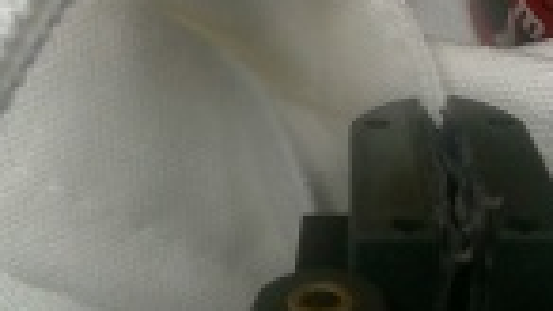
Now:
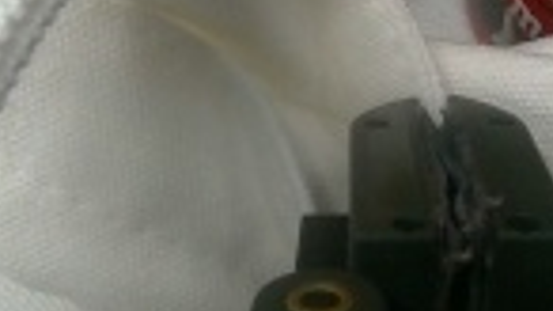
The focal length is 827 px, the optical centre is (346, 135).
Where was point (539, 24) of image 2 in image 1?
[543, 26]
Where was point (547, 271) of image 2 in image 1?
on the gripper
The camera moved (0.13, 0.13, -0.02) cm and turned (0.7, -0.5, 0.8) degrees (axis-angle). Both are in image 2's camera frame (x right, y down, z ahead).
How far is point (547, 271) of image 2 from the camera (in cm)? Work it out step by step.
Match in image 1: it moves with the camera, so can't triangulate
Estimated depth ≈ 7.1 cm
